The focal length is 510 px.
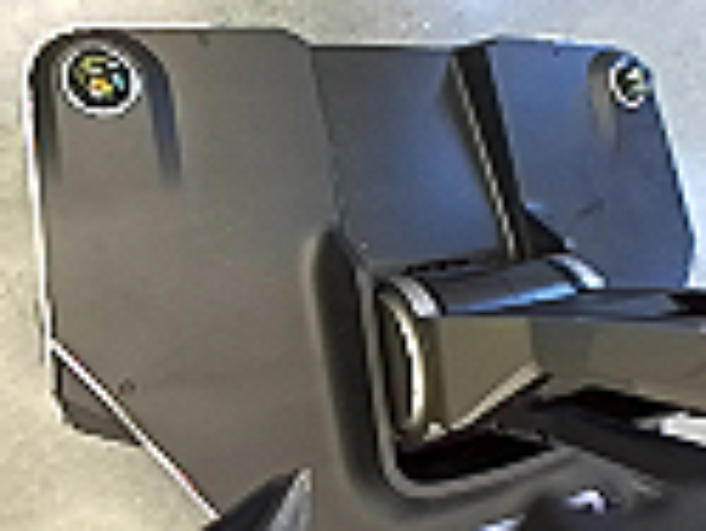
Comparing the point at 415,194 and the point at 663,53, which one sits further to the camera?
the point at 663,53

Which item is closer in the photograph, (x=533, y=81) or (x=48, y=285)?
(x=48, y=285)

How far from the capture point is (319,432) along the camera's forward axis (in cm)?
39.9

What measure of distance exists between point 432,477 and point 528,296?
0.537 ft

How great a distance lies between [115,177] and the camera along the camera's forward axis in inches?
15.63

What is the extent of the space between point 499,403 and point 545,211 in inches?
10.57

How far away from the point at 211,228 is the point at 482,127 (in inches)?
12.08

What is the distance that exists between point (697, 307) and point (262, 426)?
1.000 feet

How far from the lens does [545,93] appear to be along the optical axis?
541 mm

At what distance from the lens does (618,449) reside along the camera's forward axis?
10.29 inches

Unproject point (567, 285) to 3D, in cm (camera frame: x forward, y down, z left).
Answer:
(39.9, 1.6, -17.1)

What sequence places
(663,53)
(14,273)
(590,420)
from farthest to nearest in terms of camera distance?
1. (663,53)
2. (14,273)
3. (590,420)

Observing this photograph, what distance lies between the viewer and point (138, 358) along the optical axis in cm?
38.2

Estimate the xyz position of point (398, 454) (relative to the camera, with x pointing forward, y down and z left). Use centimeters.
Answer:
(41.1, 15.3, -3.7)

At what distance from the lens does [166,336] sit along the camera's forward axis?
1.276ft

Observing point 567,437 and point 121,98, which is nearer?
point 567,437

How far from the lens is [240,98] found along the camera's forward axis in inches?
17.12

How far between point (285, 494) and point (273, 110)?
0.380 metres

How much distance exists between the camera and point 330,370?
0.406m

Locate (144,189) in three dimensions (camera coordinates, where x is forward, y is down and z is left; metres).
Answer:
(0.402, -0.059, 0.160)

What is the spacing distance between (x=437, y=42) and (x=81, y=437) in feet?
2.530

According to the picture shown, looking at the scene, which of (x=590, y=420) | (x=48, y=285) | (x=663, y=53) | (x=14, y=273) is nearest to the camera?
(x=590, y=420)

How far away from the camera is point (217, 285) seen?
40.3 centimetres
